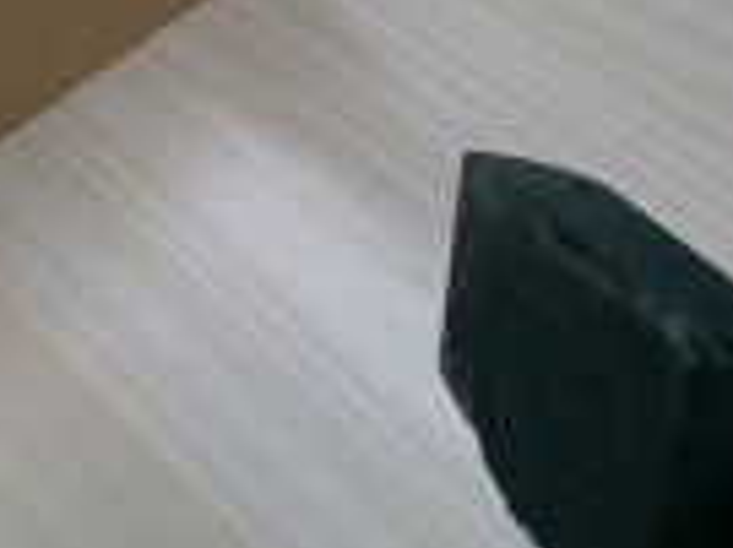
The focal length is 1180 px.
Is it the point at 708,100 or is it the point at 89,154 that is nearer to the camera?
the point at 89,154

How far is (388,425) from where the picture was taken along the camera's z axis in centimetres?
24.0

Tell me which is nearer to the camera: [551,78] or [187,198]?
[187,198]

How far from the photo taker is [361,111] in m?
0.278

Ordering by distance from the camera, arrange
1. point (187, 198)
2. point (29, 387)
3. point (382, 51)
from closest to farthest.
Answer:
point (29, 387) < point (187, 198) < point (382, 51)

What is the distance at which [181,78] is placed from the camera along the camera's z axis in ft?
0.903

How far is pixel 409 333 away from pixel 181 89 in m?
0.078

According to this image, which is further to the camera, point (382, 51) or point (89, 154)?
point (382, 51)

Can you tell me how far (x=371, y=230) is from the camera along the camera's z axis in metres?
0.262

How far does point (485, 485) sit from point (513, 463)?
0.142m

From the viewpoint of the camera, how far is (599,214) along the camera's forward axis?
93mm

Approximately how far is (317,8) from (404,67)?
1.05 inches

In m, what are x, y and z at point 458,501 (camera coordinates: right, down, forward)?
(0.015, 0.042, 0.234)

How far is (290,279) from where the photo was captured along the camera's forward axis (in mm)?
253

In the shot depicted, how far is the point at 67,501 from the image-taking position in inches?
8.68

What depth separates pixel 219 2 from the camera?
29.0cm

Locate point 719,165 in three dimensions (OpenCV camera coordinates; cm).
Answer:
(7.4, -2.5, 28.5)

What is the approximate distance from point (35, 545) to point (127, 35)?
0.120m

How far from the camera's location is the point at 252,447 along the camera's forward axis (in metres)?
0.233

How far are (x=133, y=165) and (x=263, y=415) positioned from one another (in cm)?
6.5

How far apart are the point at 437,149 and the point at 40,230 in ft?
0.297

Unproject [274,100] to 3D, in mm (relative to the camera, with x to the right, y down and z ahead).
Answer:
(-21, -40, 276)

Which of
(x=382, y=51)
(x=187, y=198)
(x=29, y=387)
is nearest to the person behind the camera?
(x=29, y=387)
